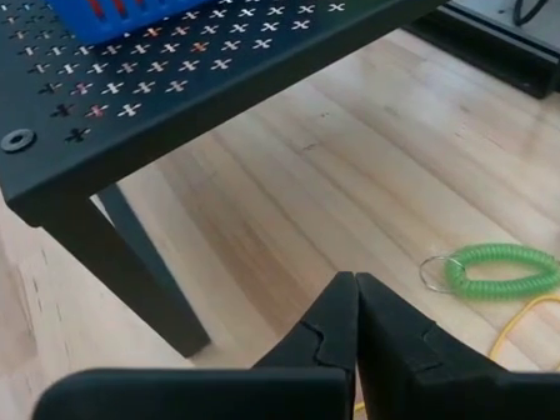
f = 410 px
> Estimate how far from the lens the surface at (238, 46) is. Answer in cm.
14.0 cm
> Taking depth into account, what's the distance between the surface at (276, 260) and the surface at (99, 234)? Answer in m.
0.127 m
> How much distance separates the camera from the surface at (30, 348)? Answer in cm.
24.1 cm
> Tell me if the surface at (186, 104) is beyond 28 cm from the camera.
no
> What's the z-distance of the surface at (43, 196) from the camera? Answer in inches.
4.6 in
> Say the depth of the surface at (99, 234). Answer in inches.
5.3 in
